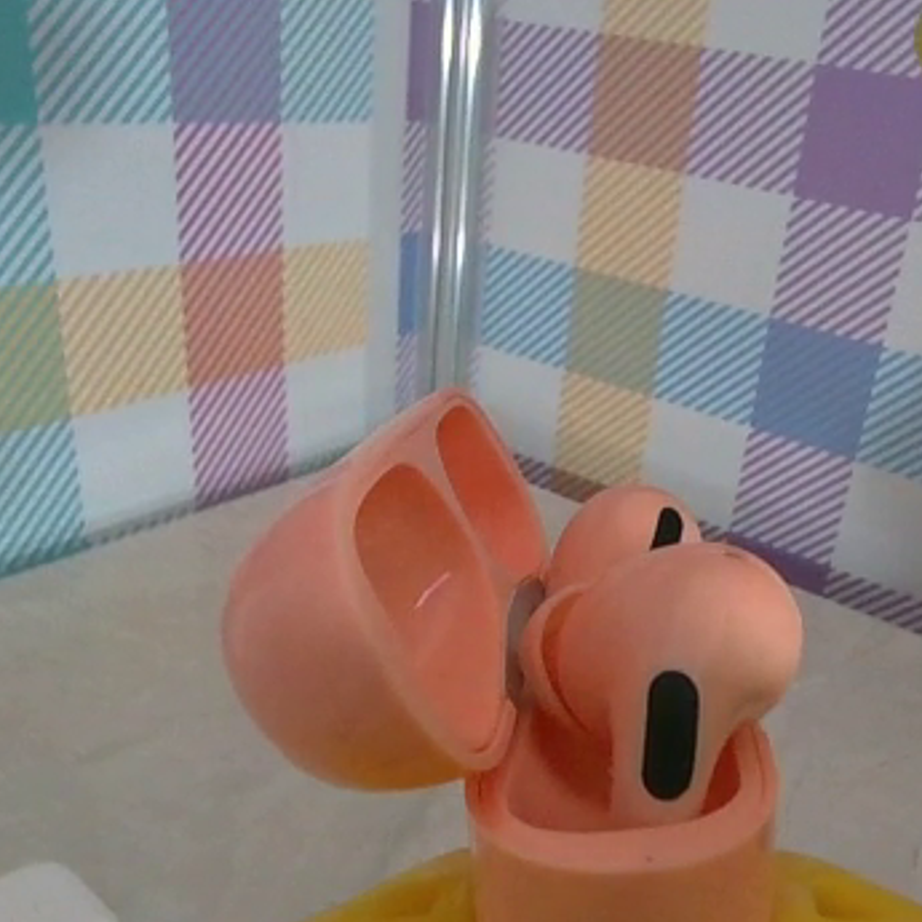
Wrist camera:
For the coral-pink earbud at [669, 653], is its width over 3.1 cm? no
